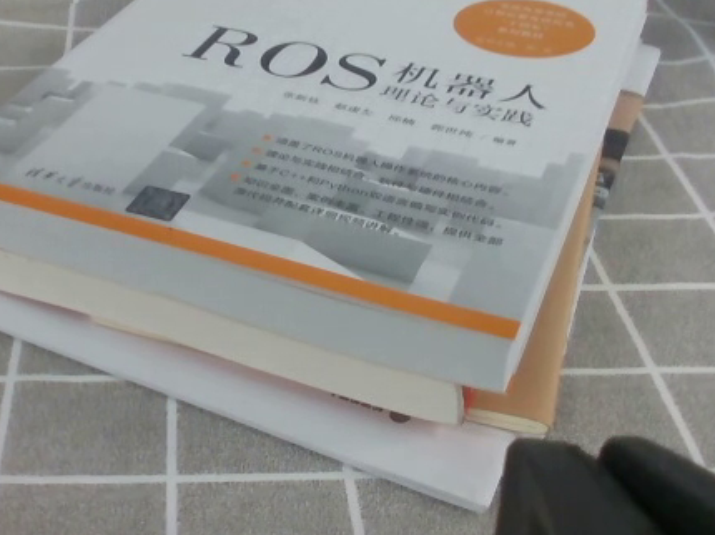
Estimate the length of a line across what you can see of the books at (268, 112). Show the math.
Physical size ≈ 18.5 cm
Edges: (69, 53), (590, 208)
Apparent size = √((590 - 69)² + (208 - 53)²) = 544 px
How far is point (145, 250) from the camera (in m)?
0.274
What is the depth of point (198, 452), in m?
0.276
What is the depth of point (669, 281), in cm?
32.5
